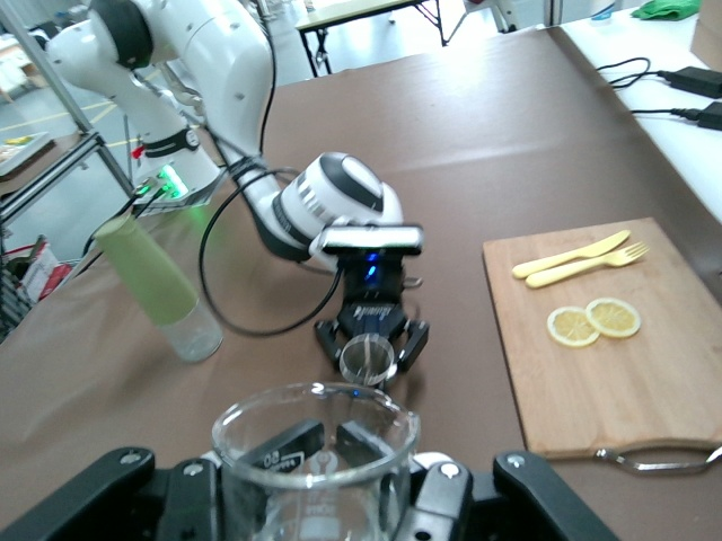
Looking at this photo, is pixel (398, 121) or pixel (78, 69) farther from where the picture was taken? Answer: pixel (398, 121)
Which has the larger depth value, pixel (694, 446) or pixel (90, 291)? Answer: pixel (90, 291)
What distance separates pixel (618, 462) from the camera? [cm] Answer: around 41.3 centimetres
